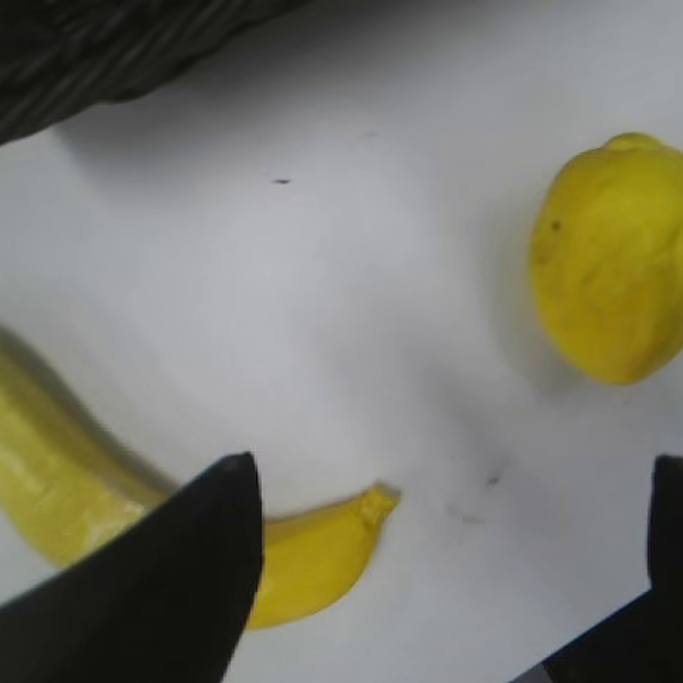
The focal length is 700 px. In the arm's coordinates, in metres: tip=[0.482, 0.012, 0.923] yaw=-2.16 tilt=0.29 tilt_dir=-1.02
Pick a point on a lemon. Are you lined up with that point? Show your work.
Lemon: pixel (622, 255)
Going straight down, the gripper lands at: (402, 370)
Error right in the picture ≈ 0.060 m
Error up in the picture ≈ 0.044 m
Picture right, in the arm's axes = (cos(yaw), sin(yaw)) = (cos(-2.16), sin(-2.16)) = (-0.556, -0.831)
Picture up, in the arm's axes = (-sin(yaw), cos(yaw)) = (0.831, -0.556)
Move = error right · picture right + error up · picture up = 0.060 · (-0.556, -0.831) + 0.044 · (0.831, -0.556) = (0.003, -0.074) m
Goal = tip + move = (0.482, 0.012) + (0.003, -0.074) = (0.485, -0.062) m
Length of the move = √(0.003² + (-0.074)²) = 0.074 m
Lined up (within 0.02 m)? 0.074 ≥ 0.02, so no
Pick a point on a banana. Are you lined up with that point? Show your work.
Banana: pixel (70, 483)
Going straight down, the gripper lands at: (402, 370)
Error right in the picture ≈ -0.113 m
Error up in the picture ≈ -0.033 m
Picture right, in the arm's axes = (cos(yaw), sin(yaw)) = (cos(-2.16), sin(-2.16)) = (-0.556, -0.831)
Picture up, in the arm's axes = (-sin(yaw), cos(yaw)) = (0.831, -0.556)
Move = error right · picture right + error up · picture up = -0.113 · (-0.556, -0.831) + (-0.033) · (0.831, -0.556) = (0.035, 0.112) m
Goal = tip + move = (0.482, 0.012) + (0.035, 0.112) = (0.517, 0.124) m
Length of the move = √(0.035² + 0.112²) = 0.117 m
Lined up (within 0.02 m)? 0.117 ≥ 0.02, so no
